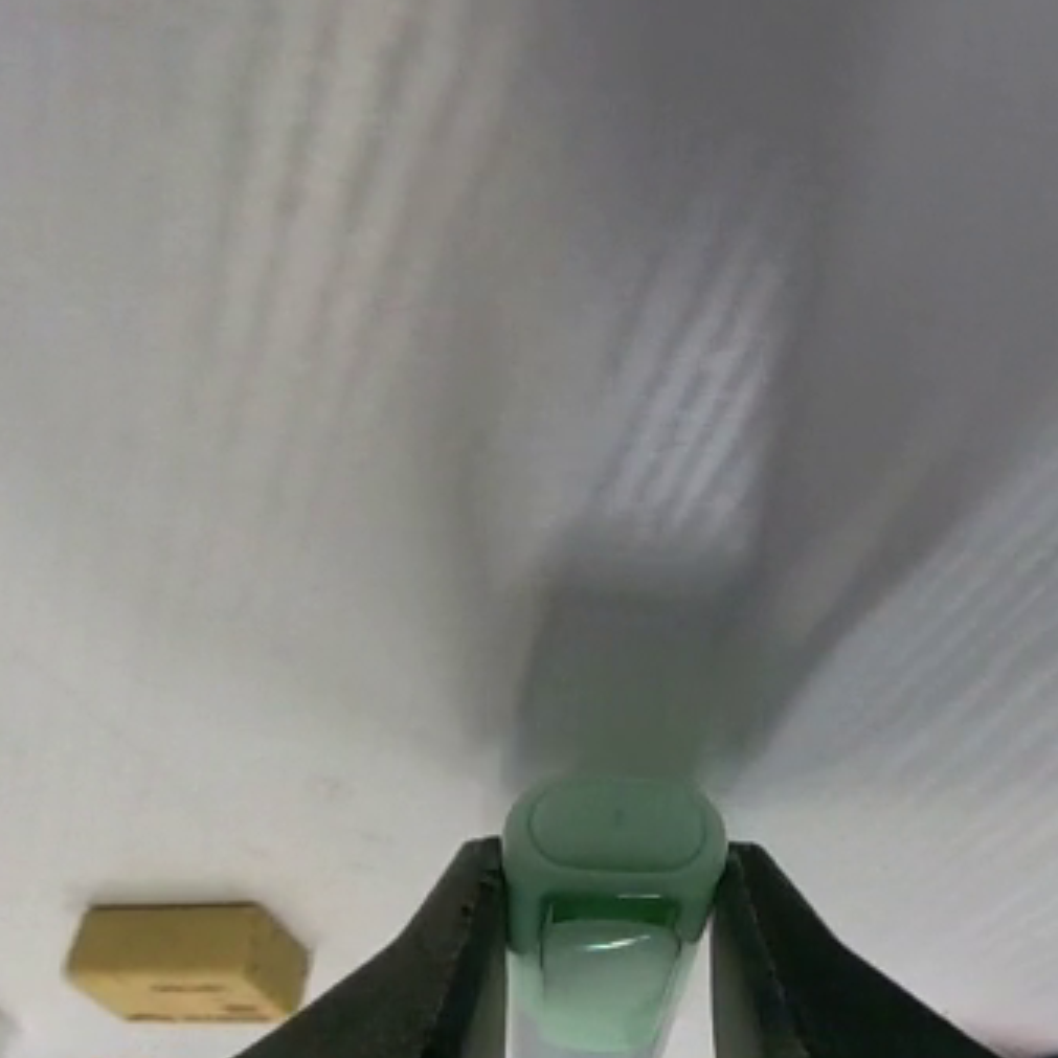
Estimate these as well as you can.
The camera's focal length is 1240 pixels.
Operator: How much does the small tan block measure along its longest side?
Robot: It comes to about 0.039 metres.
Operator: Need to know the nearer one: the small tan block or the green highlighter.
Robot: The nearer one is the green highlighter.
